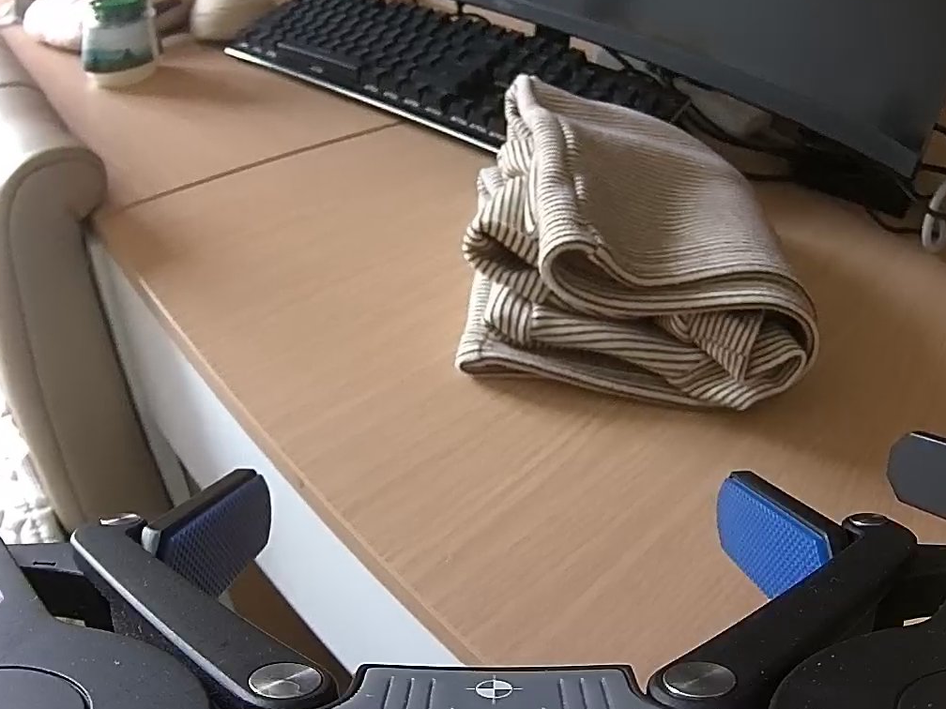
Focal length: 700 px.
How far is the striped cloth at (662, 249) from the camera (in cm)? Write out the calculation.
Physical size: about 14.3 cm
Endpoints: (473, 221), (789, 268)
Apparent size = sqrt((789 - 473)^2 + (268 - 221)^2) = 319 px
Depth = focal length * physical size / apparent size = 700 * 14.3 / 319 = 31.4 cm
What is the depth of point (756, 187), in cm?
52.8
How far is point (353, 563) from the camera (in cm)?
24.2
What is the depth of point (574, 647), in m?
0.21
